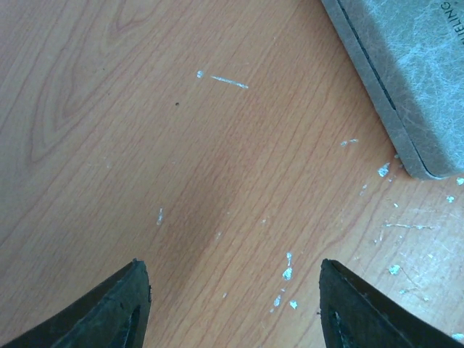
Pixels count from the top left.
Query: Would you say the grey case at (404, 45) is less than 0.08 m from the gripper's fingertips?
Result: No.
